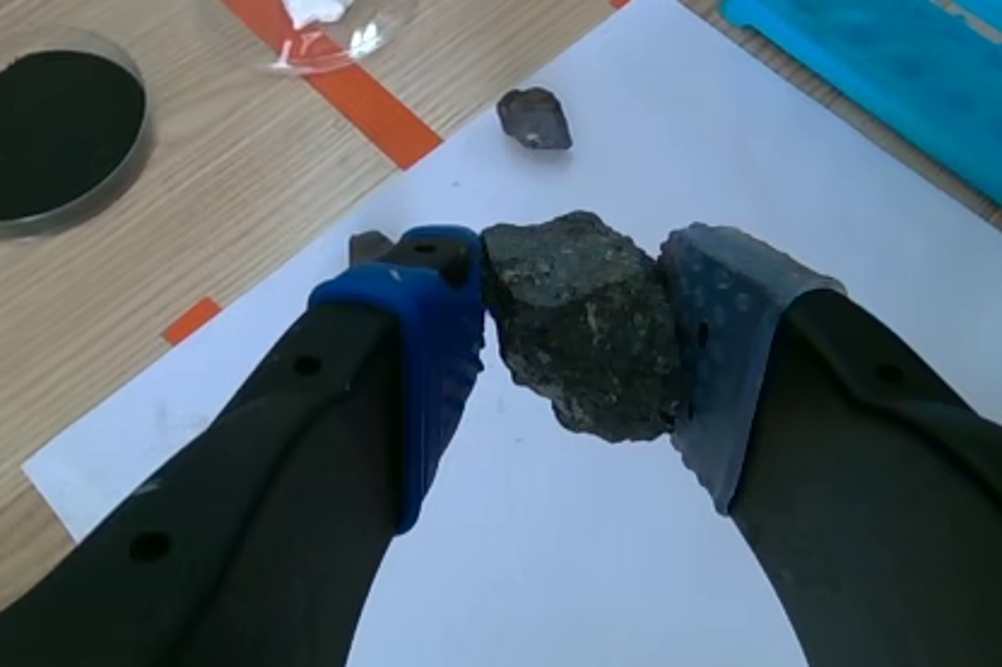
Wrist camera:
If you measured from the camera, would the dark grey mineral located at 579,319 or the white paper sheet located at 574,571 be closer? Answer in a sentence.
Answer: Measured from the camera, the closer of the dark grey mineral located at 579,319 and the white paper sheet located at 574,571 is the dark grey mineral.
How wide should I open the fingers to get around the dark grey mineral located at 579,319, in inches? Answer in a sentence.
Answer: From the image, the width of the dark grey mineral located at 579,319 is estimated at 1.1 in.
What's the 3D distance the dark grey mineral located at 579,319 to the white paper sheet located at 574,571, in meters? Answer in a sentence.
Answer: distance from the dark grey mineral located at 579,319 to the white paper sheet located at 574,571 is roughly 0.159 m
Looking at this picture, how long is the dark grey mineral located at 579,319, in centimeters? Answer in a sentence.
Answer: Based on the photo, the length of the dark grey mineral located at 579,319 is estimated at 3.9 cm.
